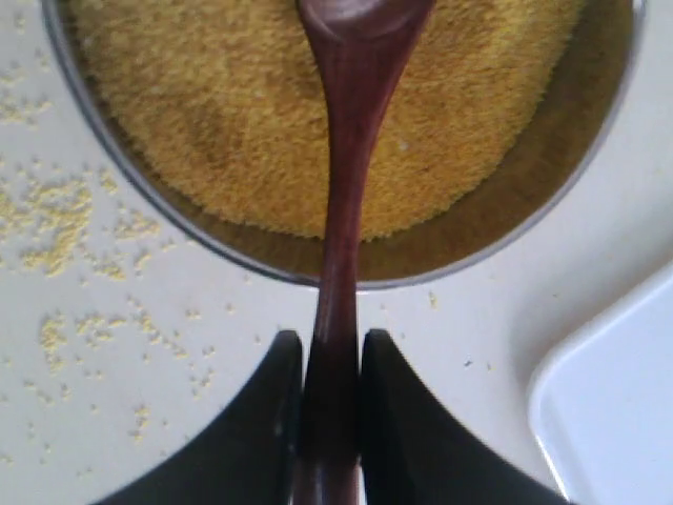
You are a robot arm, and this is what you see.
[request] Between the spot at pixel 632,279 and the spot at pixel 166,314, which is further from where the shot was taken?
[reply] The spot at pixel 632,279.
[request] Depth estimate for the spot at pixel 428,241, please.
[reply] It's about 14.8 centimeters away.
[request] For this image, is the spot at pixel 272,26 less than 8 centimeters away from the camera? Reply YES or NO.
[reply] NO
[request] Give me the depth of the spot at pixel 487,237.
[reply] 14.2 centimeters.
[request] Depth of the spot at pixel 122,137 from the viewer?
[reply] 11.2 centimeters, roughly.
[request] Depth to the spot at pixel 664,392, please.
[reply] It's roughly 27.8 centimeters from the lens.
